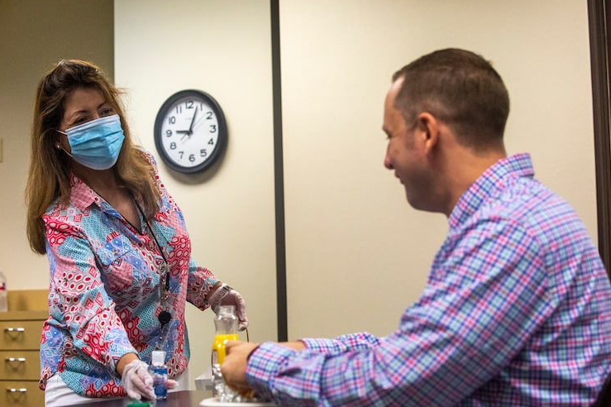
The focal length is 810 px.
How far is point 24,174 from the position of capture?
5.46 m

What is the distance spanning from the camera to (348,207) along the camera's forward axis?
11.9ft

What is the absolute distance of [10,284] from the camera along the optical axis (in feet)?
17.6

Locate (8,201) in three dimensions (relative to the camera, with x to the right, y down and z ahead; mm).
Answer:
(-2018, -14, 5495)

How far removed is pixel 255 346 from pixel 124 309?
89cm

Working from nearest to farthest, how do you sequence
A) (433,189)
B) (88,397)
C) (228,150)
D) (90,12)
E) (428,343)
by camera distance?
1. (428,343)
2. (433,189)
3. (88,397)
4. (228,150)
5. (90,12)

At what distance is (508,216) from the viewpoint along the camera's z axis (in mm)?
1118

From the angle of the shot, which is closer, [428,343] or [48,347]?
[428,343]

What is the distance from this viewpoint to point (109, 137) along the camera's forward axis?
2.25m

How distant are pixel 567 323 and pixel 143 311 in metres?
1.32

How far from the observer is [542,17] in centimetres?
328

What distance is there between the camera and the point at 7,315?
4.83 meters

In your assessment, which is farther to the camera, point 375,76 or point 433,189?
point 375,76

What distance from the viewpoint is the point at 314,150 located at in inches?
146

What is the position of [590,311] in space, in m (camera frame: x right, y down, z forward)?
(0.39, 0.15, 1.12)

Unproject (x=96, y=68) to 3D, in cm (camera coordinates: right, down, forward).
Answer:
(-59, -38, 228)

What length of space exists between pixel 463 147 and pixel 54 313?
127cm

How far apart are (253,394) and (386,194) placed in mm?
2171

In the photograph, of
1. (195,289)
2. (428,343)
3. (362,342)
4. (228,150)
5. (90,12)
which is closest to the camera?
(428,343)

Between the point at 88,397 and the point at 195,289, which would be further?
the point at 195,289

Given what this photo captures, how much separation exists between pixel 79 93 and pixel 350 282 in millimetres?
1705

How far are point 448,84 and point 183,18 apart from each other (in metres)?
3.31

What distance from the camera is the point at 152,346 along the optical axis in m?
2.15
